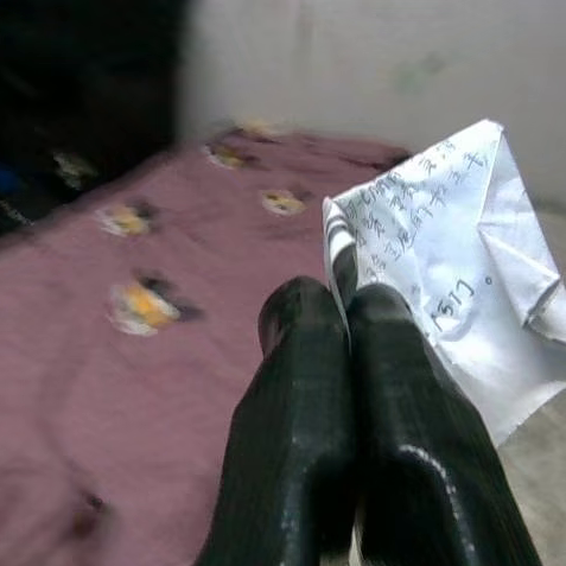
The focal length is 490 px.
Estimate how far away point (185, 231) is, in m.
0.916
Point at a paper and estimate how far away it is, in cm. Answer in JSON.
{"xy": [444, 228], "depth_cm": 12.4}
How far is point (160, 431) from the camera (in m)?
0.517
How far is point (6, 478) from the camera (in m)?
0.403
